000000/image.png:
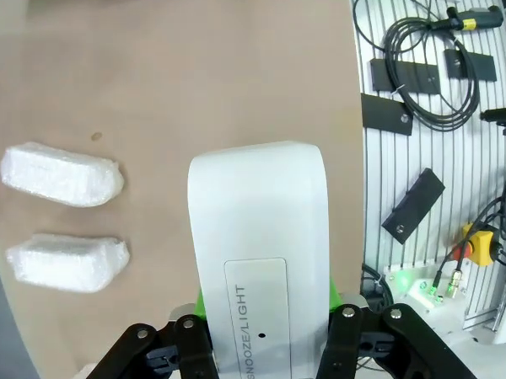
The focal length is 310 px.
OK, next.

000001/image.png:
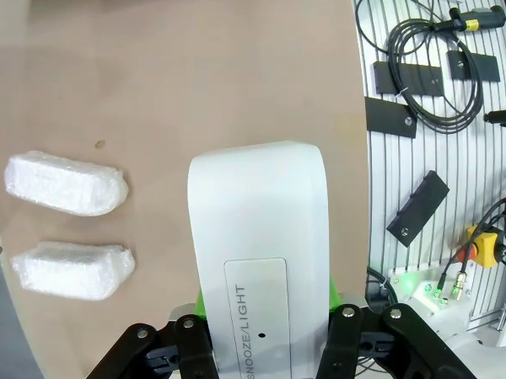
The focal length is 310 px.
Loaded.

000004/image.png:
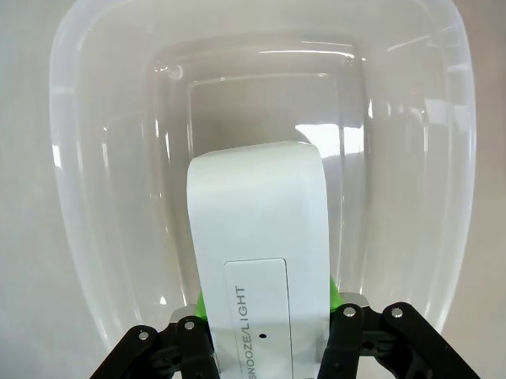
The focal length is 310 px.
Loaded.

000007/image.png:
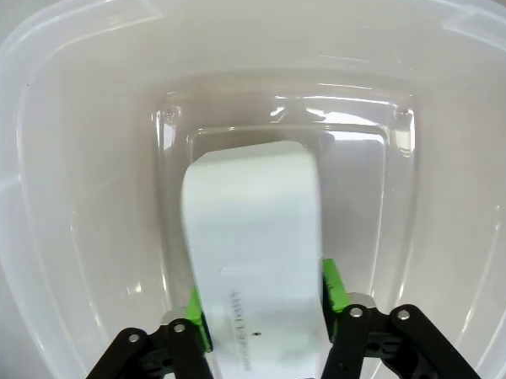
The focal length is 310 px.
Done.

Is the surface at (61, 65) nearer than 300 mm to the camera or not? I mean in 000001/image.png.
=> no
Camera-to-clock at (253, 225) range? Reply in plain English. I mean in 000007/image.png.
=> Looks like 98 mm.
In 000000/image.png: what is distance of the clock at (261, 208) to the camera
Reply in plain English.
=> Maybe 96 mm.
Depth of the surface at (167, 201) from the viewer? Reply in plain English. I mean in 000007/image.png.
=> Maybe 179 mm.
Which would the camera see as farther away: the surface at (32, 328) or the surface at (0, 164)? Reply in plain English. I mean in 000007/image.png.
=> Farther: the surface at (32, 328)
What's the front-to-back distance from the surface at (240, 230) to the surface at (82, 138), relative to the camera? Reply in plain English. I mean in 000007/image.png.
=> That's about 70 mm.
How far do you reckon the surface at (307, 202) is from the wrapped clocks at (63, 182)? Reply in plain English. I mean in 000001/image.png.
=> Around 318 mm, point to point.
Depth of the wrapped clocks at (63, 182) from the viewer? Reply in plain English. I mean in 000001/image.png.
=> Roughly 308 mm.
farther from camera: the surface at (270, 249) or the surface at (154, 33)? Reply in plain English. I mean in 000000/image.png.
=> Farther: the surface at (154, 33)
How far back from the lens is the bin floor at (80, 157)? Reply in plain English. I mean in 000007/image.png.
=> Depth: 172 mm.
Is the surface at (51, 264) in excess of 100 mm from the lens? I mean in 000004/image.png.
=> yes
